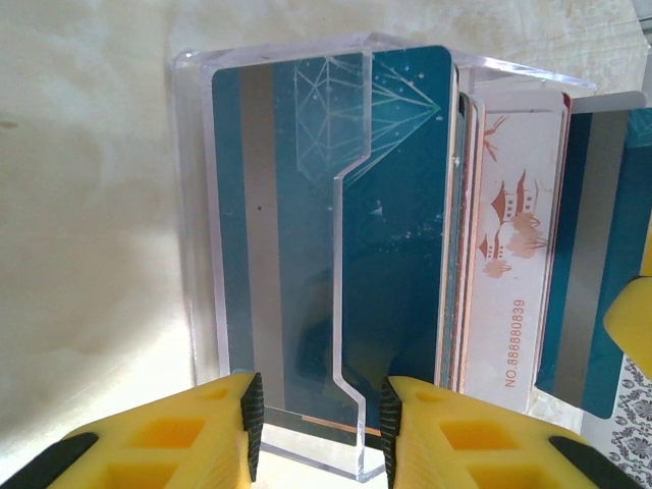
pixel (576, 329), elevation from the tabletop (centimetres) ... 7
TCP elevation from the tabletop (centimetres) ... 4
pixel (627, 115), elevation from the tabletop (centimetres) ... 7
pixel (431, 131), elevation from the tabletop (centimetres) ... 6
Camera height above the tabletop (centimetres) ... 10
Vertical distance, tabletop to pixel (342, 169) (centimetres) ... 4
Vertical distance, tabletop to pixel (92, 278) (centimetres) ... 0
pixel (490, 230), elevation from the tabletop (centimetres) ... 5
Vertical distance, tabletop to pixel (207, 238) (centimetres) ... 0
